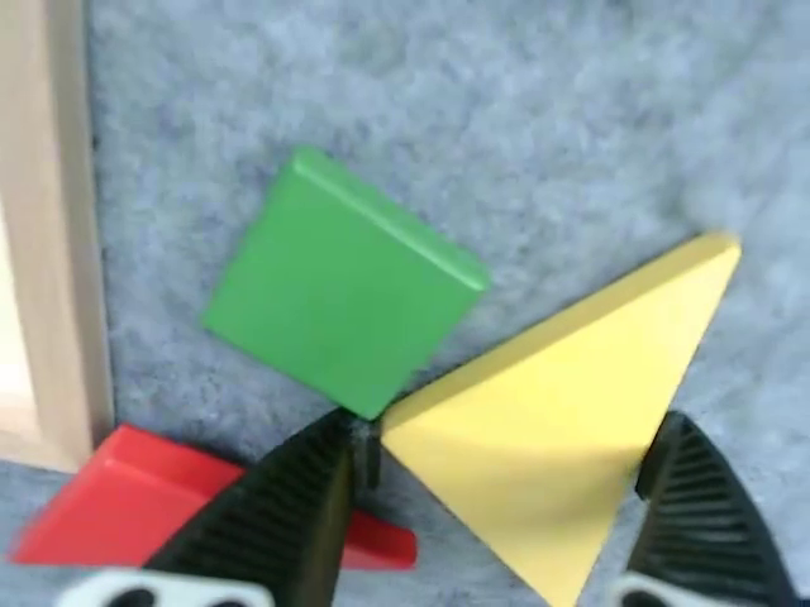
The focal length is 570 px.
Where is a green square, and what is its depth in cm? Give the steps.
Location: (343, 285)
Opposite edges: (248, 229), (431, 352)
Span in the image = √((431 - 248)² + (352 - 229)²) = 220 px
Physical span ≈ 3.4 cm
Depth = focal length × physical span / span in the image = 570 × 3.4 / 220 = 8.8 cm
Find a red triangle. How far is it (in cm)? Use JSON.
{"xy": [128, 507], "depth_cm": 10.3}
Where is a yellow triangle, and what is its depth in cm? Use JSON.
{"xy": [570, 393], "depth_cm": 9.8}
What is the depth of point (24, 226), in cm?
8.8
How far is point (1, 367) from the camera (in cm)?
11.1
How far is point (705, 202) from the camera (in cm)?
8.8
